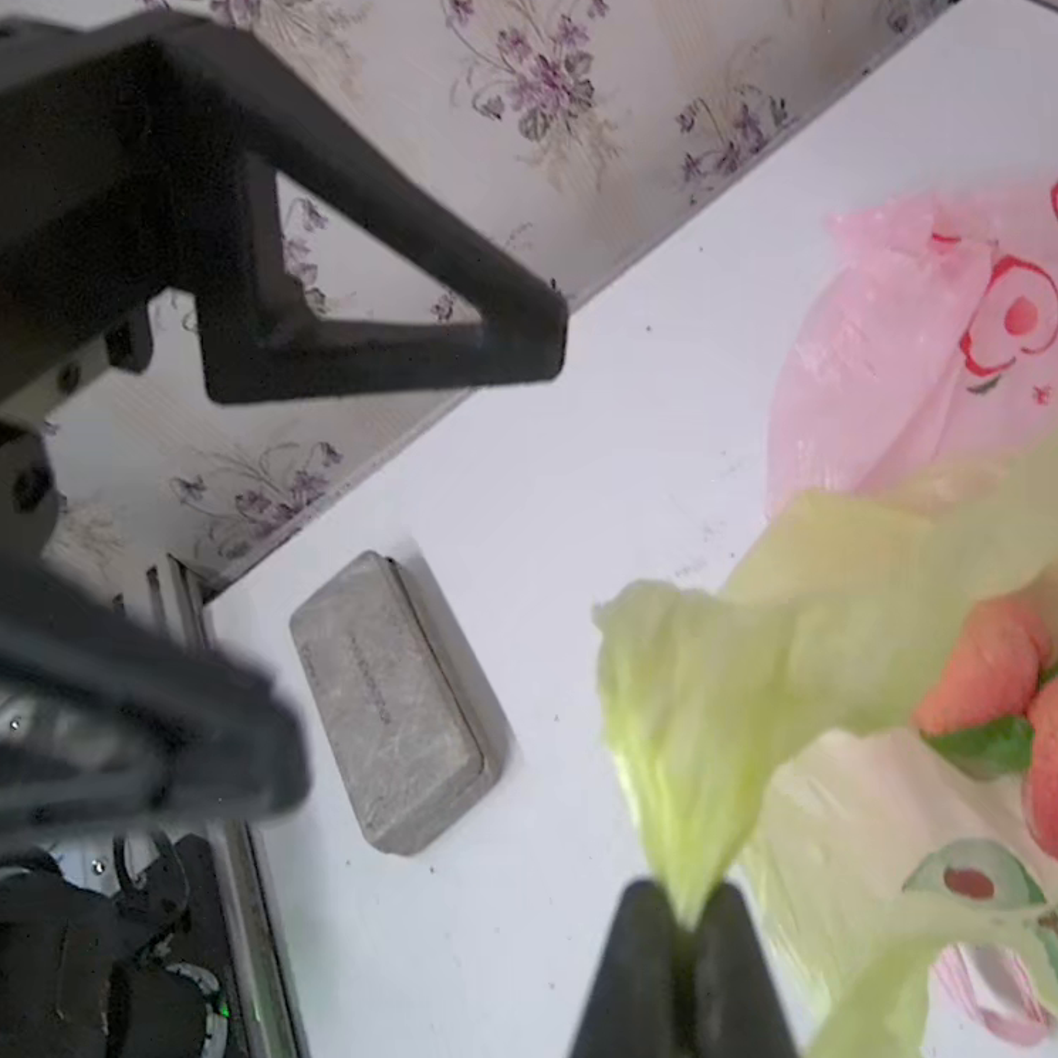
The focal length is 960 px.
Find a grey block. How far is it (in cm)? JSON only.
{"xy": [416, 763], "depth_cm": 48.7}
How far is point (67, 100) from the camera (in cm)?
13.0
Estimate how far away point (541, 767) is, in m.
0.50
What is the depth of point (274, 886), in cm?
51.5
